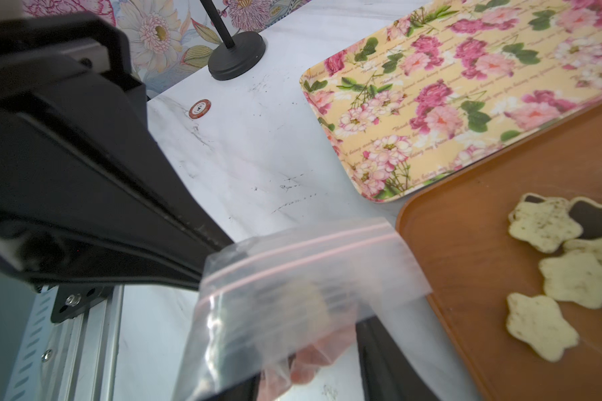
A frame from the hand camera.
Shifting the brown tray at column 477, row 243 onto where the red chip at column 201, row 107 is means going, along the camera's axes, 300mm left, 164mm up and 212mm forward.
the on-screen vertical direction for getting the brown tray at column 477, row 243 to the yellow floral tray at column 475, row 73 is up
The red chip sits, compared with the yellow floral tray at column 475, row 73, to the left in the photo.
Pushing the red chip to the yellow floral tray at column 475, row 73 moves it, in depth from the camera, closer
